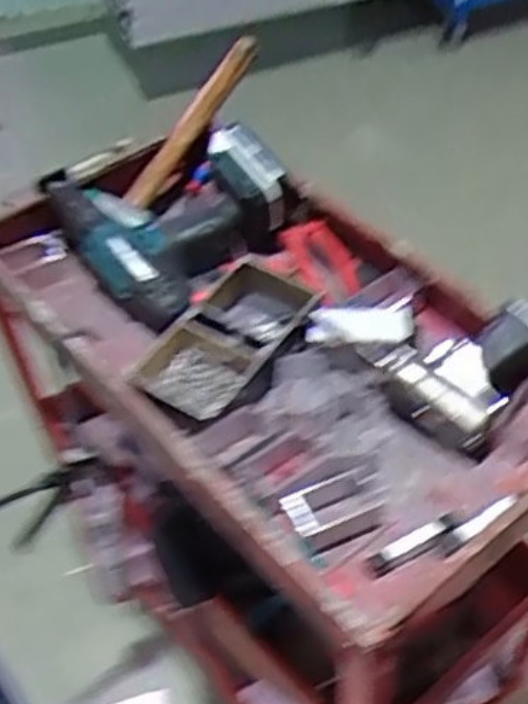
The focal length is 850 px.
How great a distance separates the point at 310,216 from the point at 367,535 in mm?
408

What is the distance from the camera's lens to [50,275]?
0.980 meters

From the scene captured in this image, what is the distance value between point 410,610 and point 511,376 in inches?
10.56

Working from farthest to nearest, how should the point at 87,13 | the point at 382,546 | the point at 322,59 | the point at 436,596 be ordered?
the point at 87,13 → the point at 322,59 → the point at 382,546 → the point at 436,596

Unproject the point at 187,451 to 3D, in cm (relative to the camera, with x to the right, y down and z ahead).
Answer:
(-7.1, 9.2, 78.4)

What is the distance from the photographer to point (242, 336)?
87.9 cm

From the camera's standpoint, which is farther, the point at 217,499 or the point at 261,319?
the point at 261,319

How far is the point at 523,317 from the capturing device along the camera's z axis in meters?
0.804

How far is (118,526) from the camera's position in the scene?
1070mm

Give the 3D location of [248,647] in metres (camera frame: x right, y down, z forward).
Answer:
(-0.023, 0.421, 1.177)

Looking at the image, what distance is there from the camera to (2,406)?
1.620 m

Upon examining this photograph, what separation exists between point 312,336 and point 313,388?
53mm

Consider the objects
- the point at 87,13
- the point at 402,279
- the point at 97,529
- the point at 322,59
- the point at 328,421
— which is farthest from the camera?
the point at 87,13

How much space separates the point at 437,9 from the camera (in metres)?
2.354

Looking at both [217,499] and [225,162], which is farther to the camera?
[225,162]

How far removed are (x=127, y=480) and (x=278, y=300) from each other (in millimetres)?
353

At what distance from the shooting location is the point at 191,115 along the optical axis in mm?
1057

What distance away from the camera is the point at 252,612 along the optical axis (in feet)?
3.080

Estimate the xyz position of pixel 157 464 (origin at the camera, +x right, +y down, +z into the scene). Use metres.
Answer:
(-0.148, 0.157, 1.179)

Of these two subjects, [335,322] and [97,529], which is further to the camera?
[97,529]

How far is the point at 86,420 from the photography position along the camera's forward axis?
1.187 meters

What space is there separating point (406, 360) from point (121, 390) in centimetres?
27.1

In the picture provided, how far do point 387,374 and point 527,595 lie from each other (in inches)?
14.11
